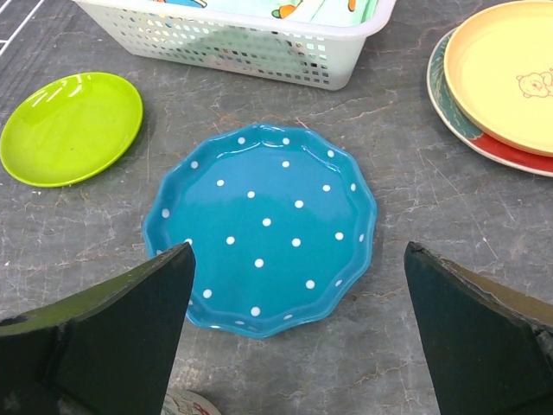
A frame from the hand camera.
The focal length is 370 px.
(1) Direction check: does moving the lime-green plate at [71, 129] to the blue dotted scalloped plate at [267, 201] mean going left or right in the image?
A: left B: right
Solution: B
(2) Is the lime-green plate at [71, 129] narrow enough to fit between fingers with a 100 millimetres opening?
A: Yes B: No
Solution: B
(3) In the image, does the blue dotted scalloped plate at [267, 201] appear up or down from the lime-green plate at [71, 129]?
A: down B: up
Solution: A
